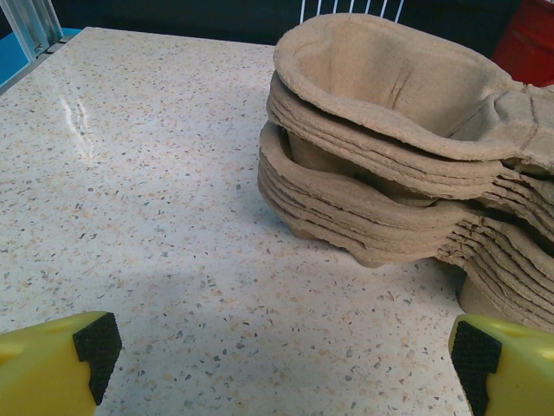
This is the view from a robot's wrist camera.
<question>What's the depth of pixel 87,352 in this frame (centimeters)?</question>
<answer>Roughly 8.1 centimeters from the viewpoint.</answer>
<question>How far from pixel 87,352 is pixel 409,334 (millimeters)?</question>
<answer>I get 150 millimeters.</answer>
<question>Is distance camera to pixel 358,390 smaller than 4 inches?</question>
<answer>no</answer>
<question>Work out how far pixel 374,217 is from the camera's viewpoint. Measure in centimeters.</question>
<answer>Approximately 14.3 centimeters.</answer>
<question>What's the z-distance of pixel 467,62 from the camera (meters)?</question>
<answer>Approximately 0.170 meters.</answer>
